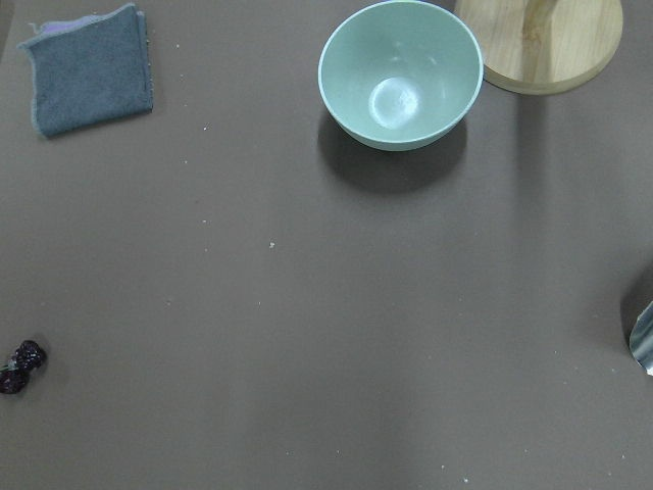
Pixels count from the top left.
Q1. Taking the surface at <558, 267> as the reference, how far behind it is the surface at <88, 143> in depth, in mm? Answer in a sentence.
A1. The range offset of the surface at <88, 143> beyond the surface at <558, 267> is 87 millimetres.

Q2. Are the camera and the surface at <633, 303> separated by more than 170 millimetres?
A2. Yes.

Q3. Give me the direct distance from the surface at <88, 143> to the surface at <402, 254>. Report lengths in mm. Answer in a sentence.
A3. Between the surface at <88, 143> and the surface at <402, 254>, the distance is 333 millimetres.

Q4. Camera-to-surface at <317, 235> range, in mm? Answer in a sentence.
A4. The camera sees the surface at <317, 235> at a depth of 423 millimetres.

